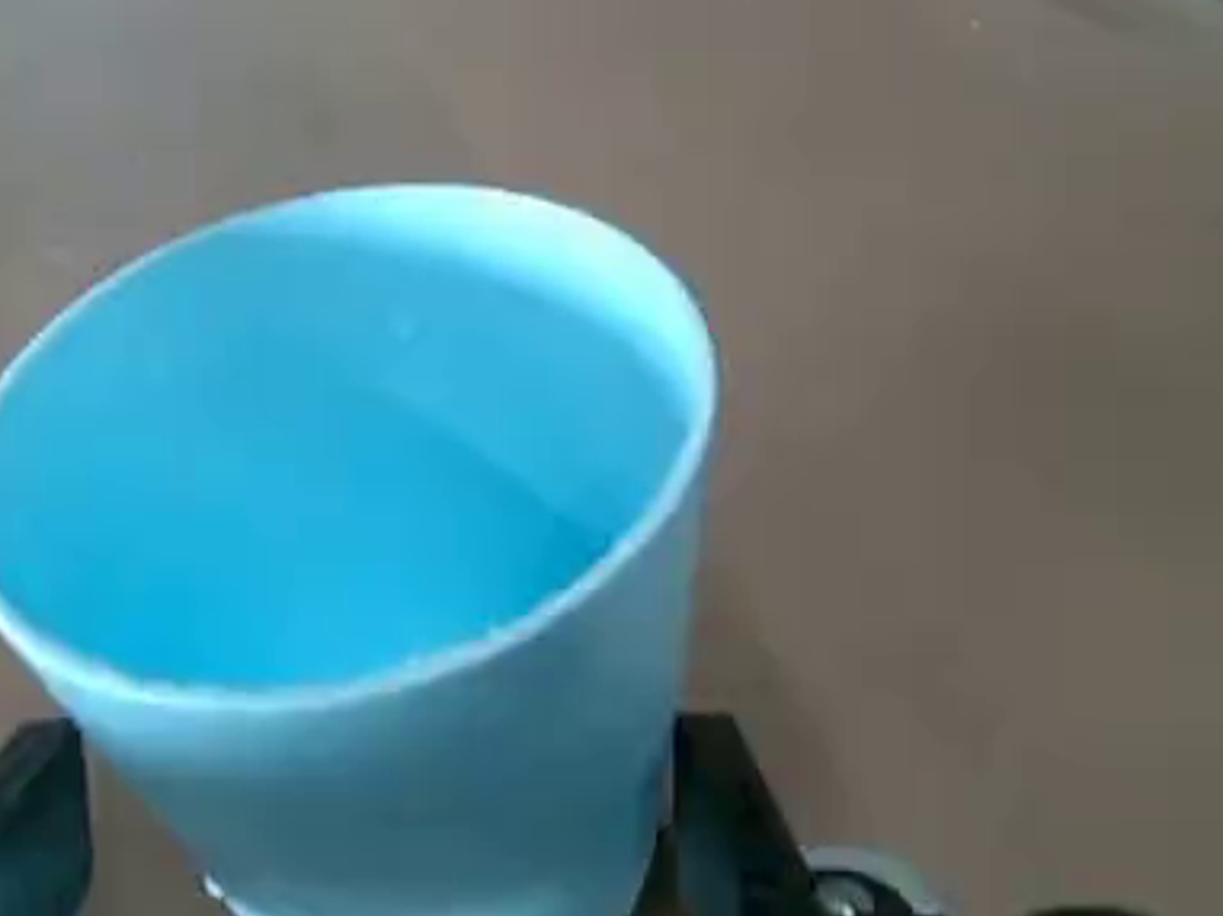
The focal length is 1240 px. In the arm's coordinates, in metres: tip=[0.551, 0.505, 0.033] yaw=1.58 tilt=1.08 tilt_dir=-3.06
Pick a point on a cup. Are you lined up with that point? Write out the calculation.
Cup: at (360, 568)
Where the gripper would land, going straight down: (422, 863)
Gap right in the picture ≈ -0.004 m
Gap up in the picture ≈ 0.024 m
Picture right, in the arm's axes = (cos(yaw), sin(yaw)) = (cos(1.58), sin(1.58)) = (-0.009, 1.000)
Picture up, in the arm's axes = (-sin(yaw), cos(yaw)) = (-1.000, -0.009)
Move = gap right × picture right + gap up × picture up = -0.004 × (-0.009, 1.000) + 0.024 × (-1.000, -0.009) = (-0.024, -0.004) m
Goal = tip + move = (0.551, 0.505) + (-0.024, -0.004) = (0.527, 0.501) m
Distance to move = √((-0.024)² + (-0.004)²) = 0.024 m
Lined up (within 0.02 m)? 0.024 ≥ 0.02, so no
